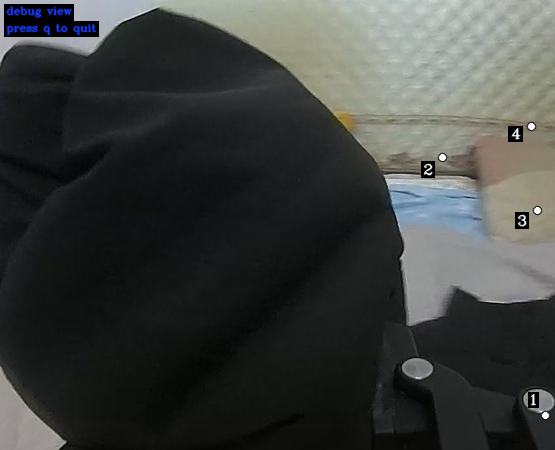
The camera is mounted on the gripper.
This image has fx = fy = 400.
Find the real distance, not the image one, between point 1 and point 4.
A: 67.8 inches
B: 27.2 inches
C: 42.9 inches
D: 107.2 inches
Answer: C
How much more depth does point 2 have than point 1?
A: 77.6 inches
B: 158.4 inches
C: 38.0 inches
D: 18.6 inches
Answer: C
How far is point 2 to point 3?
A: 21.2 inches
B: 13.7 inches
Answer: B
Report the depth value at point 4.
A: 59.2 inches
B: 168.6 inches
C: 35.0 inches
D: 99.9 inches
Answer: C
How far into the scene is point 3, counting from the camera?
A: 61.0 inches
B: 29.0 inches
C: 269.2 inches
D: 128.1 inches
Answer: B
